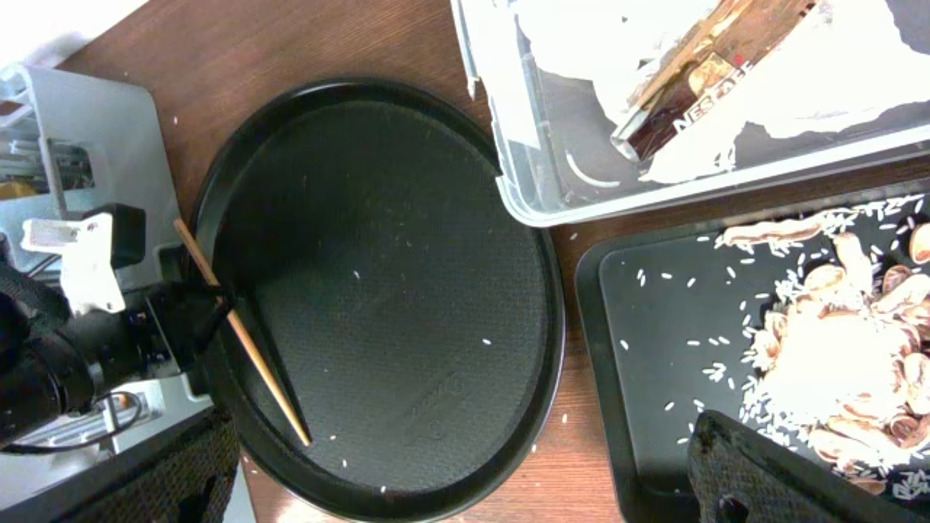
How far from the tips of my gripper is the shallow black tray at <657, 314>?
9.5 in.

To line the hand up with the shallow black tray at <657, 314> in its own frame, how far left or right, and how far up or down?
Right 4.9 in; down 3.4 in.

